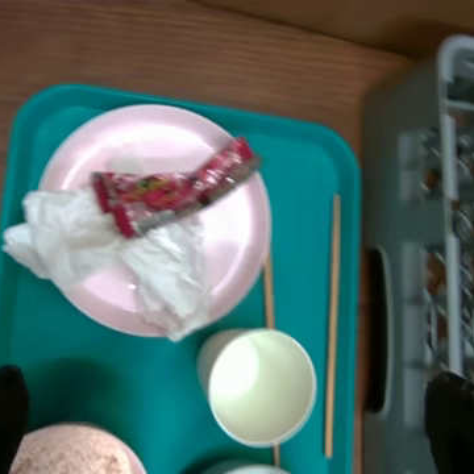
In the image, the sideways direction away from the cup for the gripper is left.
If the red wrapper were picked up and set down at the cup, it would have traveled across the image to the right.
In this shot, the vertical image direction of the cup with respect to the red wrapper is down.
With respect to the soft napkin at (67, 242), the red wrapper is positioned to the right in the frame.
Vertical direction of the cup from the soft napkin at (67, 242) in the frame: down
